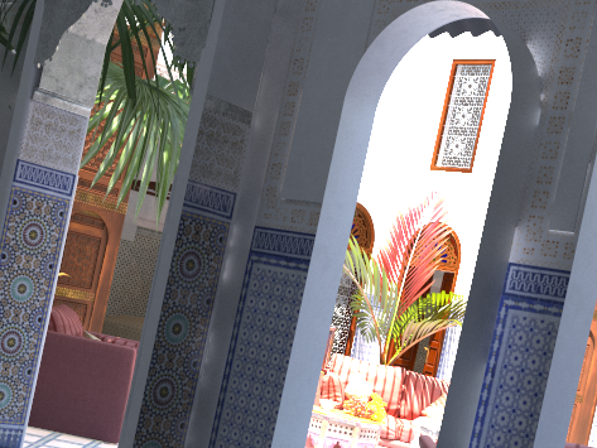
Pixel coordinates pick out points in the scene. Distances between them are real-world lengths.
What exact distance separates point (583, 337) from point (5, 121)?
3291 millimetres

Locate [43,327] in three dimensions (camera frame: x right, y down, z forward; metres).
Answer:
(-1.09, 0.45, 4.81)

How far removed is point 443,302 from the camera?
8.85m

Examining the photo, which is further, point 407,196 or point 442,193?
point 407,196

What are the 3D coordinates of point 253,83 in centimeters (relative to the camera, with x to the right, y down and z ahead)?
(-16, -49, 408)

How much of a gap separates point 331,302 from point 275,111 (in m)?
0.80

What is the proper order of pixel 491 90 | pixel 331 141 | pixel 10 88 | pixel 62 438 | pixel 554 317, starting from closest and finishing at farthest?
pixel 554 317 < pixel 331 141 < pixel 10 88 < pixel 62 438 < pixel 491 90

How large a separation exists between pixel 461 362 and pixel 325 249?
0.70 m

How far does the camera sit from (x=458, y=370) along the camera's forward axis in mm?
3031

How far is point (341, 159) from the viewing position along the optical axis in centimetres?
356

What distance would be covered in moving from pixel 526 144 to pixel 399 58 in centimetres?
64

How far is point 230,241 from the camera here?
4058mm

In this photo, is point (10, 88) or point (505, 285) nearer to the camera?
point (505, 285)

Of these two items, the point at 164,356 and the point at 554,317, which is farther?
the point at 164,356

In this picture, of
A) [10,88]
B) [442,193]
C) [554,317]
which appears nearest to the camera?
[554,317]

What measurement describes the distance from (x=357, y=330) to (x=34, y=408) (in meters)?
3.93

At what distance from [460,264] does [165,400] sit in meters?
5.54

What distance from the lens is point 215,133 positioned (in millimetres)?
3977

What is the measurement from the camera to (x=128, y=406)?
12.5ft

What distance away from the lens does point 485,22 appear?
4318 millimetres

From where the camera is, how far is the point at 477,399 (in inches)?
122

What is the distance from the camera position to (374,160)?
939 centimetres

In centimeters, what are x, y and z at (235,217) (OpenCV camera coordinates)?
(-23, -2, 407)
